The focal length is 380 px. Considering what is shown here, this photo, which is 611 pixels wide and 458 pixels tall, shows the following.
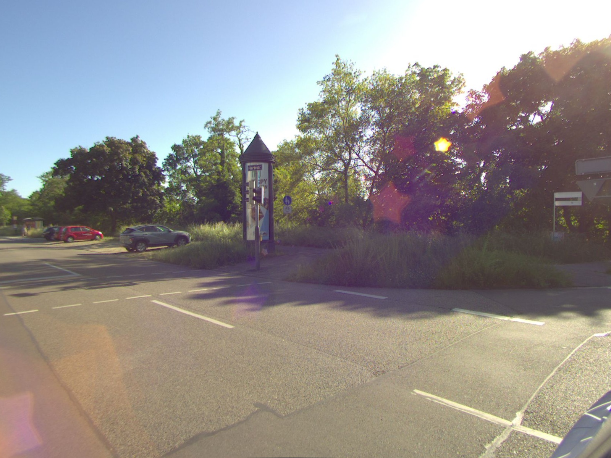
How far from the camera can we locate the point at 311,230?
22297 mm

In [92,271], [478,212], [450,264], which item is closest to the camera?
[450,264]

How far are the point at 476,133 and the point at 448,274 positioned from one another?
14840 mm

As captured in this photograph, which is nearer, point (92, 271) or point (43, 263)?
point (92, 271)

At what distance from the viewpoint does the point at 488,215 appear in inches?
783

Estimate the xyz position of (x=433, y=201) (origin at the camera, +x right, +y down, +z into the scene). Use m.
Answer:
(6.83, -1.43, 20.49)

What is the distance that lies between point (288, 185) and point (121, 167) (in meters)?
26.7

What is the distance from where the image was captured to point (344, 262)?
35.9ft

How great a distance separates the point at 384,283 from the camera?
10030 mm

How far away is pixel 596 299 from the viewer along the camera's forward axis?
315 inches

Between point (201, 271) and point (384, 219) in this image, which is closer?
point (201, 271)

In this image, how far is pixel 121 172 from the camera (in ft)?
149

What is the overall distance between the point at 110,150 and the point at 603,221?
159 ft

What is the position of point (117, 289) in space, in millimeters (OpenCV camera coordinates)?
(-4461, 1386, 8837)

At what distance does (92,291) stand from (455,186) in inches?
816

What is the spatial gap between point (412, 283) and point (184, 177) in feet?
142

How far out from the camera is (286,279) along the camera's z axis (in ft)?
35.8

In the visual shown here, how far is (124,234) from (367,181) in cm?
1595

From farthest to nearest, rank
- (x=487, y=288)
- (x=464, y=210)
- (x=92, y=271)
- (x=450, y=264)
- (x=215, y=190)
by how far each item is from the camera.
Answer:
(x=215, y=190) → (x=464, y=210) → (x=92, y=271) → (x=450, y=264) → (x=487, y=288)

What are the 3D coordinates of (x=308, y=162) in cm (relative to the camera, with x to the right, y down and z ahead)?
(22, -419, 2487)

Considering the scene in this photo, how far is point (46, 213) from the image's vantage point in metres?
73.5

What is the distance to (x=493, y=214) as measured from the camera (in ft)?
75.8

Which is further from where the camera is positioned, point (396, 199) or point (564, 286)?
point (396, 199)
